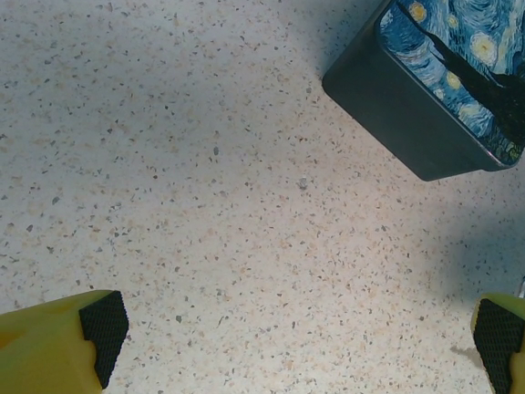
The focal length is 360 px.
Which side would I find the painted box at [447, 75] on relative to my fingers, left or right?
Going by the photo, right.
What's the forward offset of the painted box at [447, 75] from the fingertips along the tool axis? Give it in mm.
Looks like 155mm.
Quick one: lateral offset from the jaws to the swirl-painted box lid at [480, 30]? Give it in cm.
That's 12cm to the right.
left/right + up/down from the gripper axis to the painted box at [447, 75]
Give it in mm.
It's 91mm to the right and 32mm up.
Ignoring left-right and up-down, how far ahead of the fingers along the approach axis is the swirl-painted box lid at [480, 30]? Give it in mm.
Close to 187mm.
